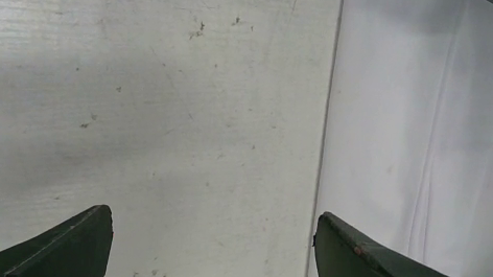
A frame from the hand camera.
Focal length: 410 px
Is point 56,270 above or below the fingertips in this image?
below
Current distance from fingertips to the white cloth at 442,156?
12.4 inches
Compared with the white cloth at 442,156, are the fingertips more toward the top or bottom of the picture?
bottom
